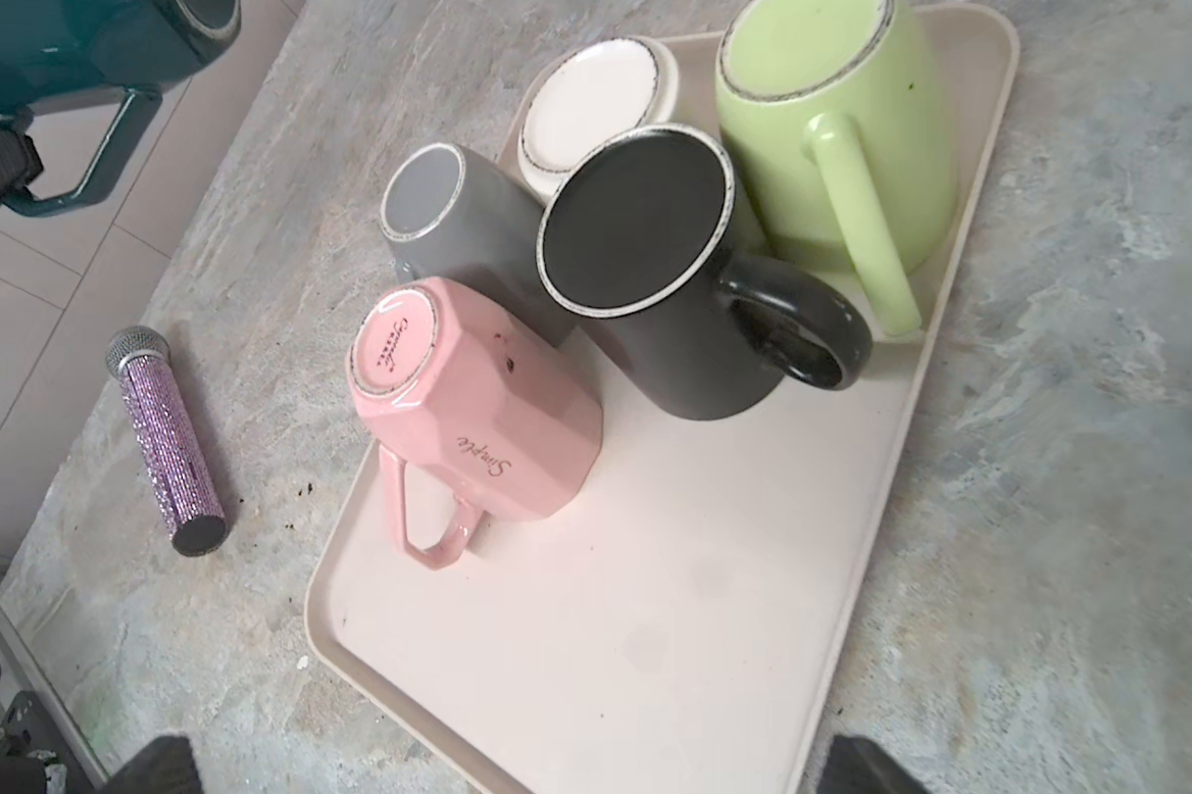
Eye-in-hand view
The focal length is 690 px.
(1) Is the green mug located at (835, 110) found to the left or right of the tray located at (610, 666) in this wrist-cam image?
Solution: right
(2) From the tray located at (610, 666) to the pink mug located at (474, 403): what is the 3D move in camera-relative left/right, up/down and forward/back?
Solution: left 5.9 cm, then up 10.7 cm, then back 2.1 cm
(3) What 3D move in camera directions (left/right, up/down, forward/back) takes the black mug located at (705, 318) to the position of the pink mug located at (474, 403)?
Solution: left 8.6 cm, then down 3.0 cm, then forward 2.5 cm
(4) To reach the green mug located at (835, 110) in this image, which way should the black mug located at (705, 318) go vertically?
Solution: up
